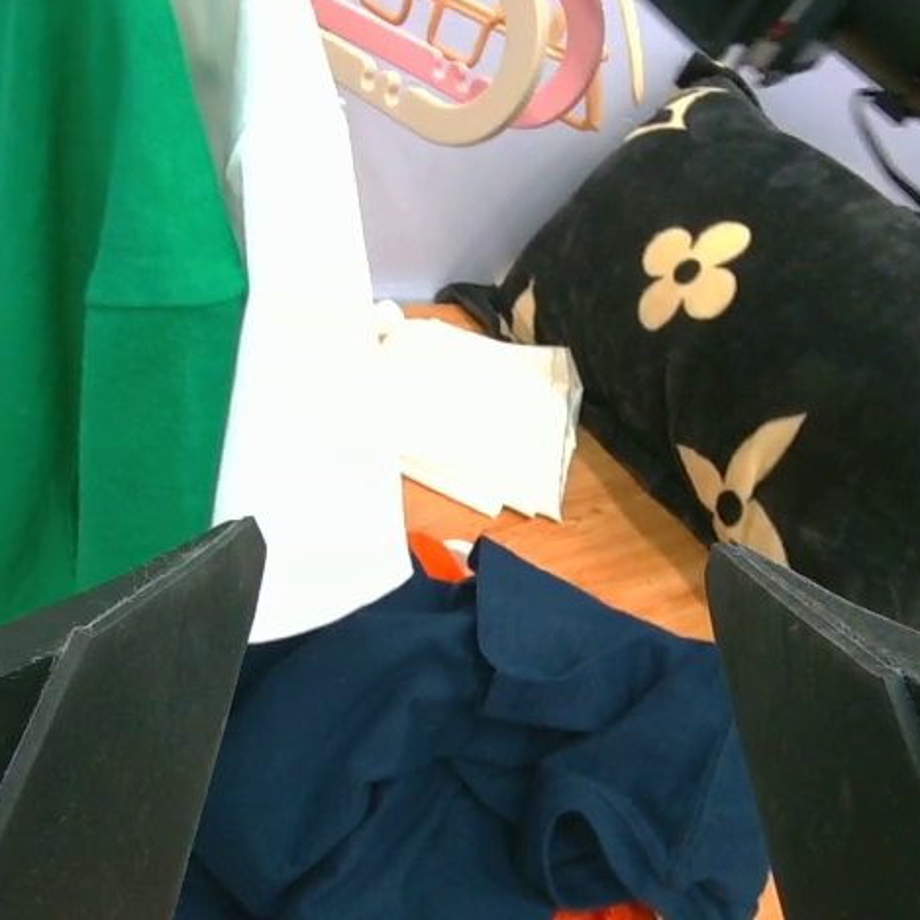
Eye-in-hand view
With respect to the navy garment seen at [485, 748], where is the green t-shirt seen at [46, 267] in depth from the camera: farther or closer?
=> closer
For moving the navy garment seen at [485, 748] to the green t-shirt seen at [46, 267], state the direction in the image: up or down.
=> up
Tell me: right or left, which way does the green t-shirt seen at [46, 267] have to move to be centred across the width of the photo?
=> right
Horizontally in the image, is the green t-shirt seen at [46, 267] on the left or the right of the navy garment seen at [485, 748]?
=> left
